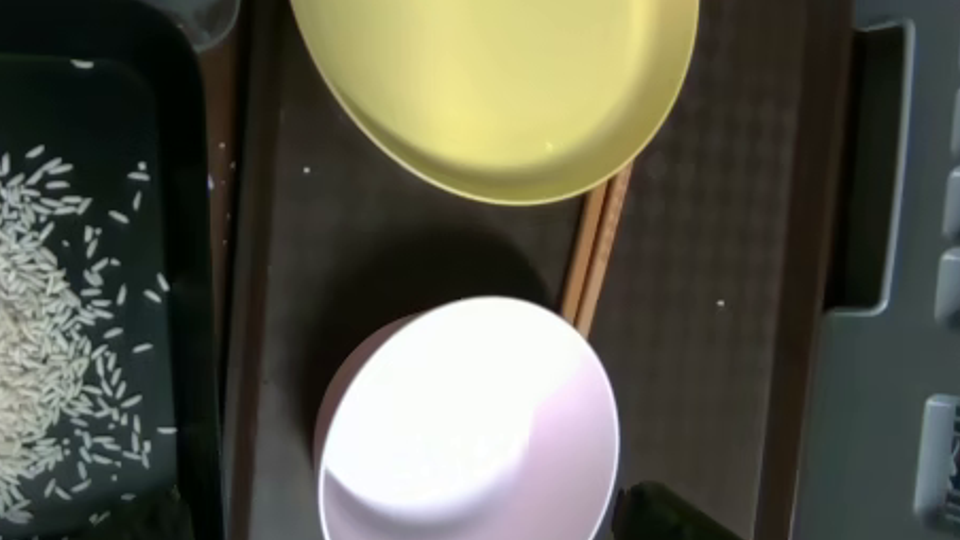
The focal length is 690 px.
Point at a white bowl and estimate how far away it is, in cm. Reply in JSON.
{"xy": [466, 419], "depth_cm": 28.4}
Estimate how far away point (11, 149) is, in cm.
21.6
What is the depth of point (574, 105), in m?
0.297
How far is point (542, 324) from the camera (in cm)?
25.0
